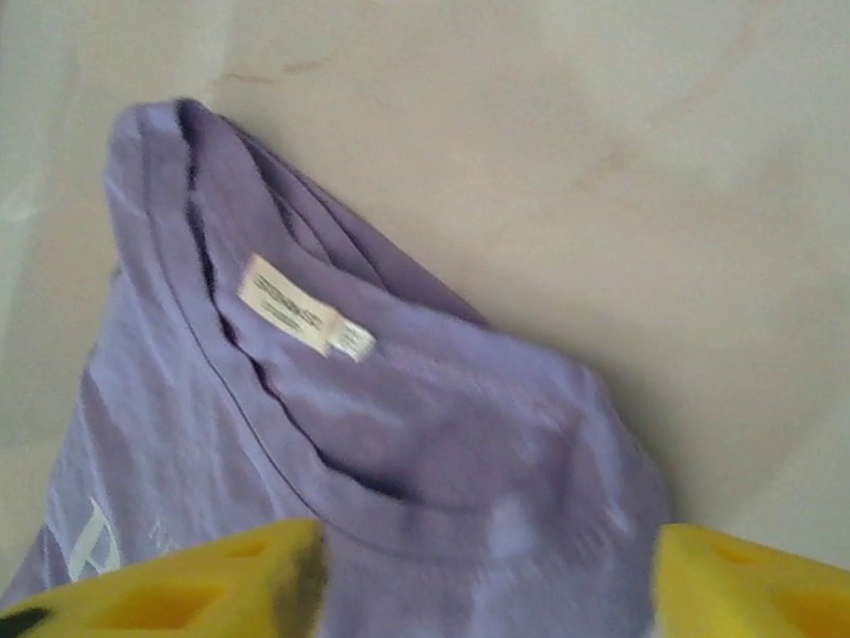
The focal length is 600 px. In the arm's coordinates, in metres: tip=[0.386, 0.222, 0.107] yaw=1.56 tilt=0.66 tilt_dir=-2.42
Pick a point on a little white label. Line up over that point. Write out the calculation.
Little white label: at (290, 308)
Where the gripper would land: (622, 462)
Offset right in the image ≈ -0.106 m
Offset up in the image ≈ 0.043 m
Image right, in the arm's axes = (cos(yaw), sin(yaw)) = (cos(1.56), sin(1.56)) = (0.011, 1.000)
Image up, in the arm's axes = (-sin(yaw), cos(yaw)) = (-1.000, 0.011)
Move = offset right × image right + offset up × image up = -0.106 × (0.011, 1.000) + 0.043 × (-1.000, 0.011) = (-0.044, -0.106) m
New position = tip + move = (0.386, 0.222) + (-0.044, -0.106) = (0.342, 0.116) m
Distance to move = √((-0.044)² + (-0.106)²) = 0.115 m
Lined up to begin with (within 0.02 m)? 0.115 ≥ 0.02, so no
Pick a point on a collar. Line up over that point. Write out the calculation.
Collar: at (366, 503)
Where the gripper would land: (622, 462)
Offset right in the image ≈ -0.080 m
Offset up in the image ≈ -0.019 m
Image right, in the arm's axes = (cos(yaw), sin(yaw)) = (cos(1.56), sin(1.56)) = (0.011, 1.000)
Image up, in the arm's axes = (-sin(yaw), cos(yaw)) = (-1.000, 0.011)
Move = offset right × image right + offset up × image up = -0.080 × (0.011, 1.000) + (-0.019) × (-1.000, 0.011) = (0.018, -0.080) m
New position = tip + move = (0.386, 0.222) + (0.018, -0.080) = (0.404, 0.142) m
Distance to move = √(0.018² + (-0.080)²) = 0.082 m
Lined up to begin with (within 0.02 m)? 0.082 ≥ 0.02, so no
